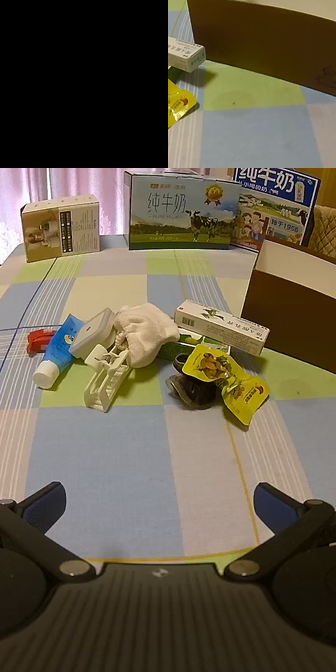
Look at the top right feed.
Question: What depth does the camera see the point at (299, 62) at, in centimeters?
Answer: around 34.6 cm

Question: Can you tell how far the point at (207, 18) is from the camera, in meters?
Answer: around 0.359 m

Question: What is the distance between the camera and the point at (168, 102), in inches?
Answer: around 12.5 in

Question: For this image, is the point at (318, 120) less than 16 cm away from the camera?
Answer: no

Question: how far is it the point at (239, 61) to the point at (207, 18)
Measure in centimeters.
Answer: around 8.6 cm

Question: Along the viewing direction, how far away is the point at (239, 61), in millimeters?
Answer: around 391 mm

